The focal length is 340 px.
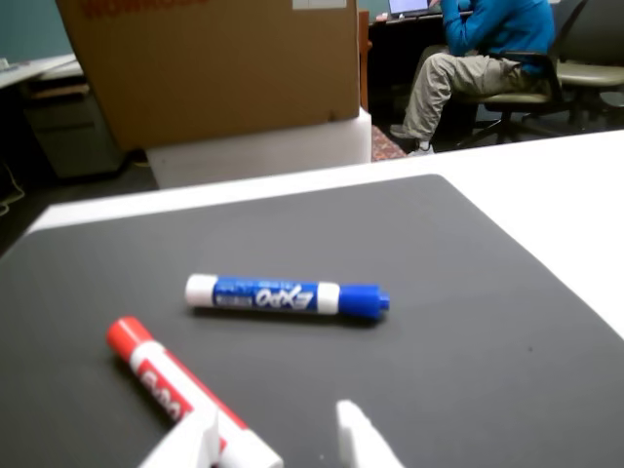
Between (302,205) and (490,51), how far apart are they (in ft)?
4.899

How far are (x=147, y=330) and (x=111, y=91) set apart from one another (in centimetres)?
37.1

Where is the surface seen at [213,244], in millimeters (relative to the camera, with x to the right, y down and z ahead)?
(-76, 4, 265)

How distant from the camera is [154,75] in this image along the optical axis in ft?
1.409

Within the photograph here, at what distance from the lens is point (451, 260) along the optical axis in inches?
8.67

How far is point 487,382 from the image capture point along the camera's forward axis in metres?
0.155

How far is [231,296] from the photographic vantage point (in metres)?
0.199

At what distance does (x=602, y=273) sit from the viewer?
0.645 ft

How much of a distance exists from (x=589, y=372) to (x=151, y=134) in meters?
0.514

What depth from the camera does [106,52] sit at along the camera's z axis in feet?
1.342

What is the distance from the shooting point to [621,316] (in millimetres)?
172

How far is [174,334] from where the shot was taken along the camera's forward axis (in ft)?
0.649

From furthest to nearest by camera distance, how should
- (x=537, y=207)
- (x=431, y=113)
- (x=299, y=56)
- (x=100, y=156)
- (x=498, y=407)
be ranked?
(x=100, y=156)
(x=431, y=113)
(x=299, y=56)
(x=537, y=207)
(x=498, y=407)

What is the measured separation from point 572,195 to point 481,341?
0.170 meters

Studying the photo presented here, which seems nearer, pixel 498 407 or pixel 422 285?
pixel 498 407

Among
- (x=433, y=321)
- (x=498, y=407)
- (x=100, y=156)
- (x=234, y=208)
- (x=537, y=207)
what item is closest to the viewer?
(x=498, y=407)

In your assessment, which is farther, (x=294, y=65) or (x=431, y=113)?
(x=431, y=113)

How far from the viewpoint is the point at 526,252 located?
21.8cm

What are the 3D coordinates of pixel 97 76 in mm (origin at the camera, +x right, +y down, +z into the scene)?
(-267, -203, 423)

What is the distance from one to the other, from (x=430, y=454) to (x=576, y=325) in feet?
0.343

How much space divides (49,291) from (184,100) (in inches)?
11.96

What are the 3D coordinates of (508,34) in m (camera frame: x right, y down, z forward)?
(0.767, -0.791, 1.302)

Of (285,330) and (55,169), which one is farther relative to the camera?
(55,169)
